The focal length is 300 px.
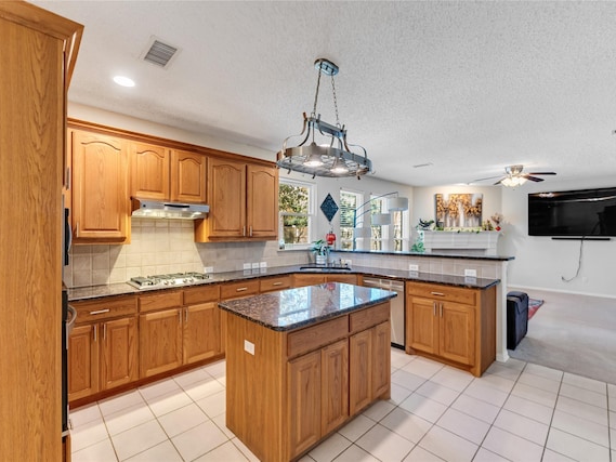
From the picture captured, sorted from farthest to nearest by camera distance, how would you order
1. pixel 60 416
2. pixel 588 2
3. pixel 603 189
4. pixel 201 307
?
pixel 603 189
pixel 201 307
pixel 588 2
pixel 60 416

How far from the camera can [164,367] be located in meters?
2.87

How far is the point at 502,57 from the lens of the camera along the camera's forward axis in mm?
2075

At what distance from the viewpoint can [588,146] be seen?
4.12 metres

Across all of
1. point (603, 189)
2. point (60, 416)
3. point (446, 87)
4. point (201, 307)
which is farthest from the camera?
point (603, 189)

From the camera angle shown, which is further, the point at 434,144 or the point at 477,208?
the point at 477,208

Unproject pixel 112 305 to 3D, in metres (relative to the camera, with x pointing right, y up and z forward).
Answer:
(-1.68, -0.64, 2.58)

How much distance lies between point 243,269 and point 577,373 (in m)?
3.84

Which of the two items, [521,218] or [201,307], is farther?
[521,218]

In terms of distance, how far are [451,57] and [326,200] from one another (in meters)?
3.45

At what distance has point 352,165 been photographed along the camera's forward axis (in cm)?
212

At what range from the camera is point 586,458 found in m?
1.93

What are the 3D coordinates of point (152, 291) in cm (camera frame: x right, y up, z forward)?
(-144, -56, 278)

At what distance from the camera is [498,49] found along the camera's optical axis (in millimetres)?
1973

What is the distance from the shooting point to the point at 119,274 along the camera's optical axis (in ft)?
10.2

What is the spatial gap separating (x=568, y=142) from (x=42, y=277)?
5.35 metres

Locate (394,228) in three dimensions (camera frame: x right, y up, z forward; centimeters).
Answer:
(212, 5, 746)

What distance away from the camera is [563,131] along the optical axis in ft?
11.6

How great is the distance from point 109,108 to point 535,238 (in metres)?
8.66

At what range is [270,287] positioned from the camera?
3732 millimetres

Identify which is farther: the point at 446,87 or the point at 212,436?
the point at 446,87

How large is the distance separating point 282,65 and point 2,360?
216 centimetres

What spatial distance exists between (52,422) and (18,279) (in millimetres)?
549
